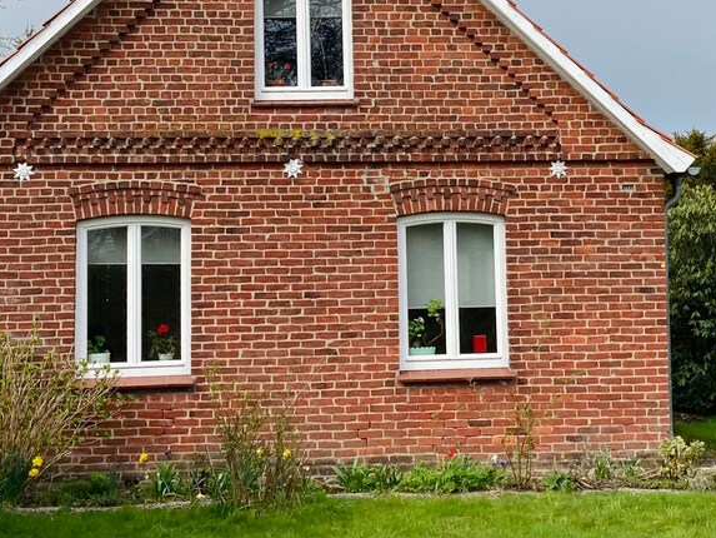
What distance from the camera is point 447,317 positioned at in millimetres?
13608

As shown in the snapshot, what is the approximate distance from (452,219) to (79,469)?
4.82 m

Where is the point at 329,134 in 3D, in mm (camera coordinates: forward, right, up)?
(13517, -316, 1493)

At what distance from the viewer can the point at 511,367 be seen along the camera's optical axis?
13.5 meters

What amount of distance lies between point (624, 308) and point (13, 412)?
656cm

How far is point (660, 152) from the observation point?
13.4m

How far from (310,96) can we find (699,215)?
27.2 feet

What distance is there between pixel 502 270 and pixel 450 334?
92cm

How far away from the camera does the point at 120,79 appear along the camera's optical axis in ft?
44.3

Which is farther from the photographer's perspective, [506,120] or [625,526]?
[506,120]

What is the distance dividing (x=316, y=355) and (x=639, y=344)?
3.60m

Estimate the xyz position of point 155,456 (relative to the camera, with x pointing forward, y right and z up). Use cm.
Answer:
(1327, -215, -199)

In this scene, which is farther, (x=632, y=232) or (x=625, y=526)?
(x=632, y=232)

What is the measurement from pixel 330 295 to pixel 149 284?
1.97 metres

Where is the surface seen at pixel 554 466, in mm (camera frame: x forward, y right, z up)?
(13394, 2162, -2165)

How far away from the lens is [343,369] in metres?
13.4

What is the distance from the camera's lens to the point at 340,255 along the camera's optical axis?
1349 cm

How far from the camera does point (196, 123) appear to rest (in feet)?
44.3

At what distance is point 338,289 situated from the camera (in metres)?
13.5

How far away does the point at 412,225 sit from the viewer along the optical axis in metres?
13.7
